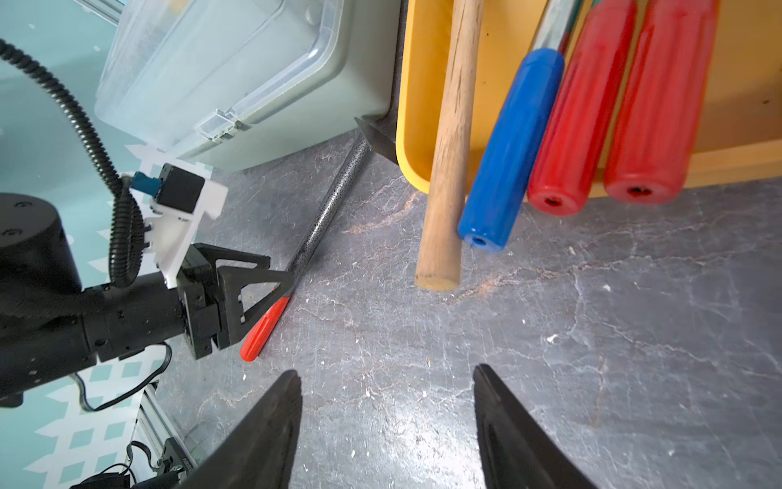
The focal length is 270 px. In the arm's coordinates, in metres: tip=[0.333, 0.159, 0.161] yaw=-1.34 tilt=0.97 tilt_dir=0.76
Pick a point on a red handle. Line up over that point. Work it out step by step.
Red handle: pixel (262, 337)
Where the gripper would land: (501, 363)
Offset right in the picture: about -0.309 m
Offset up in the picture: about 0.016 m
Picture right, in the arm's axes = (cos(yaw), sin(yaw)) = (cos(-1.34), sin(-1.34)) = (0.229, -0.973)
Picture up, in the arm's axes = (-sin(yaw), cos(yaw)) = (0.973, 0.229)
Move = offset right * picture right + offset up * picture up = -0.309 * (0.229, -0.973) + 0.016 * (0.973, 0.229) = (-0.055, 0.304) m
Goal = tip + move = (0.333, 0.159) + (-0.055, 0.304) = (0.278, 0.463) m
Length of the move = sqrt((-0.055)^2 + 0.304^2) = 0.309 m
Lined up already (within 0.02 m)? 0.309 >= 0.02, so no
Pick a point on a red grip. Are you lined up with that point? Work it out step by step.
Red grip: pixel (655, 133)
Where the gripper would land: (501, 363)
Offset right in the picture: about 0.095 m
Offset up in the picture: about 0.089 m
Picture right, in the arm's axes = (cos(yaw), sin(yaw)) = (cos(-1.34), sin(-1.34)) = (0.229, -0.973)
Picture up, in the arm's axes = (-sin(yaw), cos(yaw)) = (0.973, 0.229)
Move = offset right * picture right + offset up * picture up = 0.095 * (0.229, -0.973) + 0.089 * (0.973, 0.229) = (0.108, -0.072) m
Goal = tip + move = (0.333, 0.159) + (0.108, -0.072) = (0.441, 0.087) m
Length of the move = sqrt(0.108^2 + (-0.072)^2) = 0.130 m
Lined up (within 0.02 m)? 0.130 >= 0.02, so no
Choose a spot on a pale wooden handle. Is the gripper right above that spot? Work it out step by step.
Pale wooden handle: pixel (438, 270)
Where the gripper would land: (501, 363)
Offset right in the picture: about 0.002 m
Offset up in the picture: about 0.048 m
Picture right, in the arm's axes = (cos(yaw), sin(yaw)) = (cos(-1.34), sin(-1.34)) = (0.229, -0.973)
Picture up, in the arm's axes = (-sin(yaw), cos(yaw)) = (0.973, 0.229)
Move = offset right * picture right + offset up * picture up = 0.002 * (0.229, -0.973) + 0.048 * (0.973, 0.229) = (0.047, 0.009) m
Goal = tip + move = (0.333, 0.159) + (0.047, 0.009) = (0.380, 0.168) m
Length of the move = sqrt(0.047^2 + 0.009^2) = 0.048 m
Lined up (within 0.02 m)? 0.048 >= 0.02, so no
